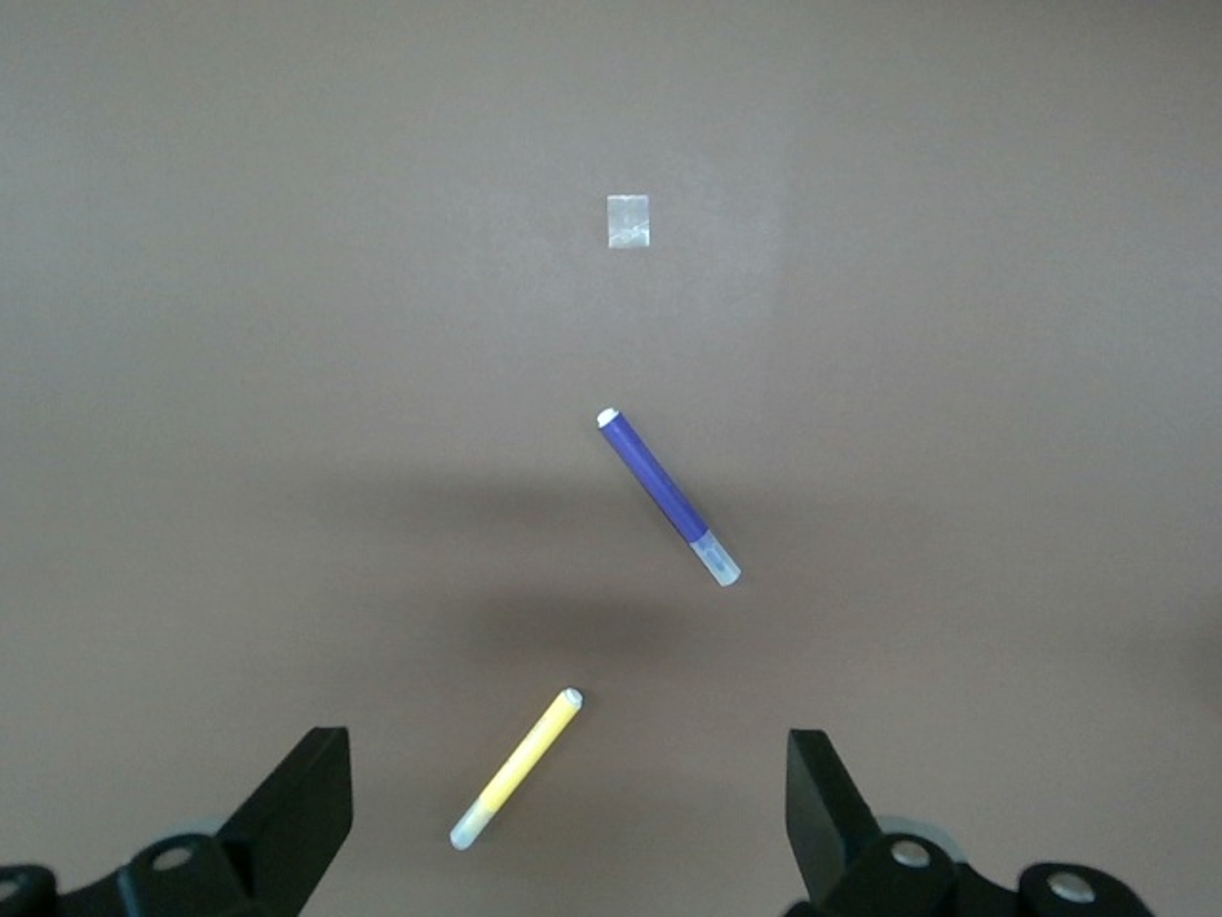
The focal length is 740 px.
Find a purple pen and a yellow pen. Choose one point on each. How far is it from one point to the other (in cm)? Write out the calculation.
Purple pen: pixel (613, 425), depth: about 44.6 cm
Yellow pen: pixel (566, 705), depth: about 47.2 cm
Offset across the image: about 18.0 cm
Depth offset = 47.2 - 44.6 = 2.6 cm
Total distance = sqrt(offset across the image^2 + depth offset^2) = sqrt(18.0^2 + 2.6^2) = 18.2 cm
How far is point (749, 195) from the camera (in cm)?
43.1
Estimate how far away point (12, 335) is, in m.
0.440
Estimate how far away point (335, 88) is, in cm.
41.9
